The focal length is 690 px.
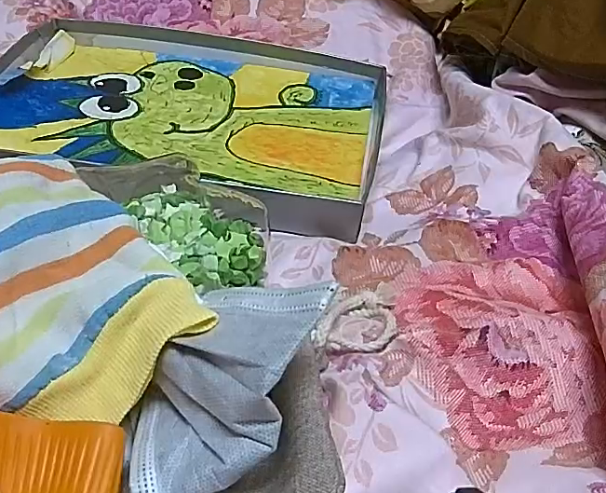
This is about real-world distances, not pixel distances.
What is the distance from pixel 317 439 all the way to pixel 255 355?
0.128ft

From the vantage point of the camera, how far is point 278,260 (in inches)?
18.00

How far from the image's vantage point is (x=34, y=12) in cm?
68.9

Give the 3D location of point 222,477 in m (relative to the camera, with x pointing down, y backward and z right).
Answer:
(0.085, -0.244, -0.029)

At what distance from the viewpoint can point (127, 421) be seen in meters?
0.284

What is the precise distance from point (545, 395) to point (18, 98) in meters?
0.510

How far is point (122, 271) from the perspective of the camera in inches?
12.17

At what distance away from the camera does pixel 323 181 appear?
1.777ft

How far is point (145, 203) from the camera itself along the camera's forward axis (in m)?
0.419

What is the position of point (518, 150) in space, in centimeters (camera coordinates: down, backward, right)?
(-7.8, -52.7, 17.1)

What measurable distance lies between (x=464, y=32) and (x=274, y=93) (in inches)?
7.68

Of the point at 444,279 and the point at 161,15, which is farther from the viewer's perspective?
the point at 161,15

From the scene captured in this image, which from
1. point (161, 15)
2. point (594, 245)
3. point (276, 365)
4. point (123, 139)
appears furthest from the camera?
point (161, 15)

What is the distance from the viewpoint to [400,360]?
1.157 feet

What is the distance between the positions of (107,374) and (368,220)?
262mm

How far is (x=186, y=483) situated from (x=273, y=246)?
0.240m

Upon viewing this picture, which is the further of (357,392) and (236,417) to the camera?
(357,392)

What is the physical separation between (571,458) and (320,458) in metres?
0.145

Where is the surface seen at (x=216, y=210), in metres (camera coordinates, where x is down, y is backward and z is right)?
(-0.022, -0.416, -0.052)

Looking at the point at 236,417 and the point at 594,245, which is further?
the point at 594,245

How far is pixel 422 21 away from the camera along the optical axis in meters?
0.759

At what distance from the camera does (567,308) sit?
15.80 inches

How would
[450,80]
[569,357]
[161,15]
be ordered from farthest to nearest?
1. [161,15]
2. [450,80]
3. [569,357]
